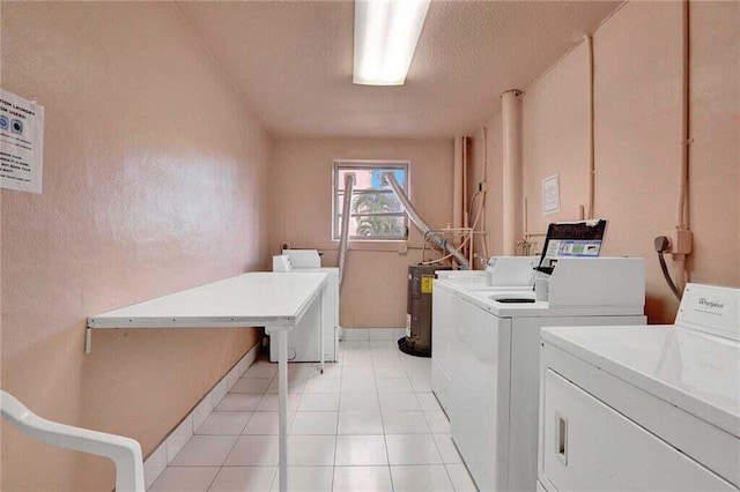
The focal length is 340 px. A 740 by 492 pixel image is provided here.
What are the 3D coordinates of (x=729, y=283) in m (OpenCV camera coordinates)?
(1.26, 0.13, 1.19)

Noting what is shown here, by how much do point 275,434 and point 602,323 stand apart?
1819 mm

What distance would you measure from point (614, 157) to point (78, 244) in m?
2.33

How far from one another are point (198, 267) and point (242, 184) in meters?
1.06

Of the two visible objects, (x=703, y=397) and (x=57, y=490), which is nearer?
(x=703, y=397)

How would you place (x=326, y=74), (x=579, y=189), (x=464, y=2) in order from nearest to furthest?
(x=464, y=2), (x=579, y=189), (x=326, y=74)

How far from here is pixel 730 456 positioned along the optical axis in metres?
0.52

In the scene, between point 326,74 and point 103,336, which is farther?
point 326,74

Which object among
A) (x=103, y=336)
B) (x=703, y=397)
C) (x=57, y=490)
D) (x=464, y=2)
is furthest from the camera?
(x=464, y=2)

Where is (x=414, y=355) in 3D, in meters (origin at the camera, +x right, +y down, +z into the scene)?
(0.46, 1.12, 3.48)

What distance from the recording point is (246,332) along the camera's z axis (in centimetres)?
304

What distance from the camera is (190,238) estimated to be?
1.93 metres

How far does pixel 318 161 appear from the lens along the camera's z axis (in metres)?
3.86

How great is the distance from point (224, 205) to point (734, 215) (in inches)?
105

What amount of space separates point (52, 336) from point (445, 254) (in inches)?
132

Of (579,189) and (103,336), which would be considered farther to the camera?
(579,189)

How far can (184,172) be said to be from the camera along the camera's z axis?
6.07 feet

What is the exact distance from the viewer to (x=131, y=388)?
1.43 meters

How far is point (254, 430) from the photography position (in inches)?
80.3

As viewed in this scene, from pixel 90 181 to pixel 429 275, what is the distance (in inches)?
110

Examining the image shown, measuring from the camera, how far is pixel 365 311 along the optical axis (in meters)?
3.91

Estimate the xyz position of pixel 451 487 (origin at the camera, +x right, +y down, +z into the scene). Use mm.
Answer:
(375, 1114, 1557)

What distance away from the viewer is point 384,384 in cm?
274
